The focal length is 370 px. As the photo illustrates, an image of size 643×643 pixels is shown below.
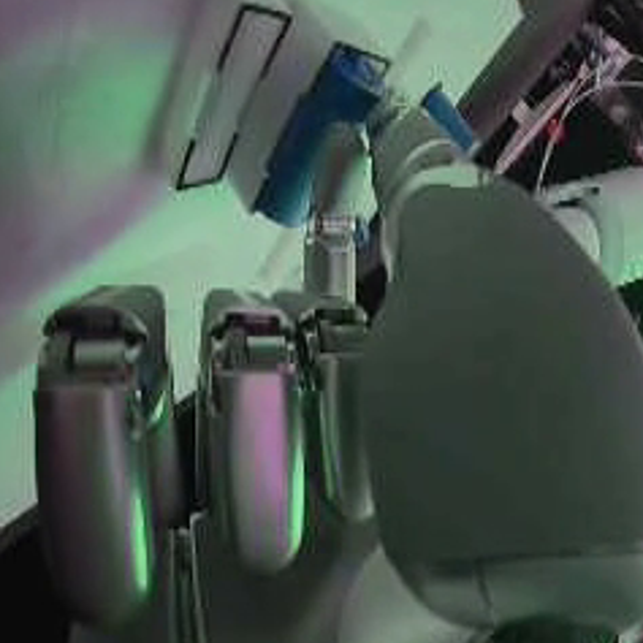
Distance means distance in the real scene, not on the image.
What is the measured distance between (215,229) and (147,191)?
2.23 inches

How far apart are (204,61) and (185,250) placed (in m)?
0.094

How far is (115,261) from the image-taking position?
0.451ft

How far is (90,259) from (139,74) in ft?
0.211

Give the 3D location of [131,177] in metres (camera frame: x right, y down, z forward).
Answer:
(-0.064, -0.036, 0.111)

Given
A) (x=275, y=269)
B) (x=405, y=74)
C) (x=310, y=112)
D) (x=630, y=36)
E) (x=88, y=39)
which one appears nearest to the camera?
(x=88, y=39)

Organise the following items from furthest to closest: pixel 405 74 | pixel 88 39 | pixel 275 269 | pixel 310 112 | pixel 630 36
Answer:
pixel 630 36 > pixel 275 269 > pixel 405 74 > pixel 310 112 > pixel 88 39

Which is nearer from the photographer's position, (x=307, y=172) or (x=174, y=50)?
(x=174, y=50)

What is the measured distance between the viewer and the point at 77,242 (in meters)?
0.113

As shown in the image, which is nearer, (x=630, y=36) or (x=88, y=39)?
(x=88, y=39)

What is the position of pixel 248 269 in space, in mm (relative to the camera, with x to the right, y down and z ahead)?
(-49, -27, 243)

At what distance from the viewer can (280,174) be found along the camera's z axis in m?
0.134

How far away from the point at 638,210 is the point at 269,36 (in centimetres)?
43.1

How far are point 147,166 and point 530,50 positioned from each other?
17.34 inches

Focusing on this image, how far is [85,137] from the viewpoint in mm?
86

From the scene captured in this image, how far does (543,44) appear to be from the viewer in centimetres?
36.4

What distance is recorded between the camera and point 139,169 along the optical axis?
0.110m

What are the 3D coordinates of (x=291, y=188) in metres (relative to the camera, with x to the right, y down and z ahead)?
(-0.012, -0.040, 0.137)

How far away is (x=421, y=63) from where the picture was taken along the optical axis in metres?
0.187

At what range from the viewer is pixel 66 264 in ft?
0.380

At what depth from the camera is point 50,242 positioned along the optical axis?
0.103 meters

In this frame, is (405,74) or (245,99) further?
(405,74)
